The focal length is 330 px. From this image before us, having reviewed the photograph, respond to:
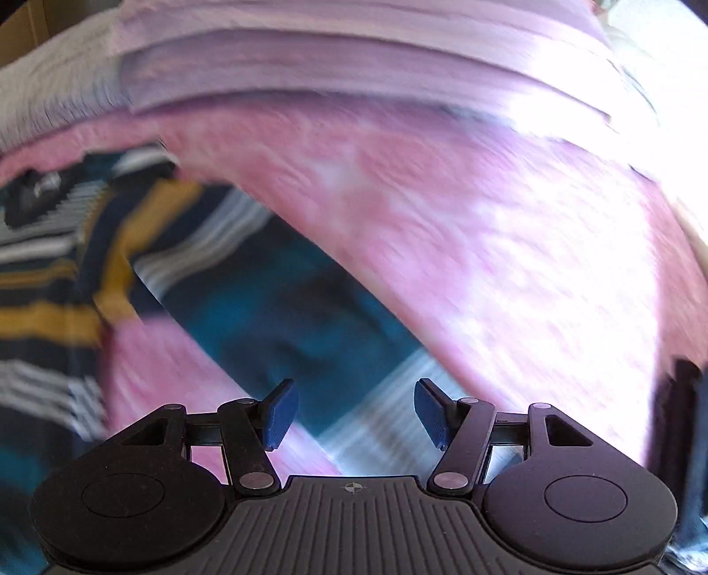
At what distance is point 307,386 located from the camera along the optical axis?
21.1cm

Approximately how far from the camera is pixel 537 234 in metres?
0.297

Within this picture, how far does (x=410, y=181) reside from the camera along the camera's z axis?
31.2cm

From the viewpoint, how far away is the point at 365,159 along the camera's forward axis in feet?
1.057

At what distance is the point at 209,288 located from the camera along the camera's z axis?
230mm

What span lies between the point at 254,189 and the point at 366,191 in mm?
107

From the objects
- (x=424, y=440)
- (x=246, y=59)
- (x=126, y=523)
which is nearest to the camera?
(x=126, y=523)

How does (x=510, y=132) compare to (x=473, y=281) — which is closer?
(x=473, y=281)

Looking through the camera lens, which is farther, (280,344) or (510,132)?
(510,132)

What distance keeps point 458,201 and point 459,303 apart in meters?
0.117

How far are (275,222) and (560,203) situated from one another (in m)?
0.323

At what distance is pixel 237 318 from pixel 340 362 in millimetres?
79

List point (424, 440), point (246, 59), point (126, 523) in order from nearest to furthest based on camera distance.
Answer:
point (126, 523) → point (424, 440) → point (246, 59)

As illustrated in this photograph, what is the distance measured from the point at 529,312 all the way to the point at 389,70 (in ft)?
1.037

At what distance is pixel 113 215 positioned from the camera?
23.6cm

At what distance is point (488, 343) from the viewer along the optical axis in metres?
0.237

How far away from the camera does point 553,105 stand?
32.6 centimetres

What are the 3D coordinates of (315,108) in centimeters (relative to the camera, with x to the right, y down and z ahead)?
(-5.2, -24.9, 36.4)

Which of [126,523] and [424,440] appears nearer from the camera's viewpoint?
[126,523]

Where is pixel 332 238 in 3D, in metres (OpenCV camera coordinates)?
(-0.020, -0.054, 0.270)

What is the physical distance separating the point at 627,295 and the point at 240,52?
0.529 m

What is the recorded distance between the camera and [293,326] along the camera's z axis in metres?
0.229

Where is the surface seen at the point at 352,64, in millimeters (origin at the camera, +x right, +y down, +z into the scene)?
(-5, -285, 317)
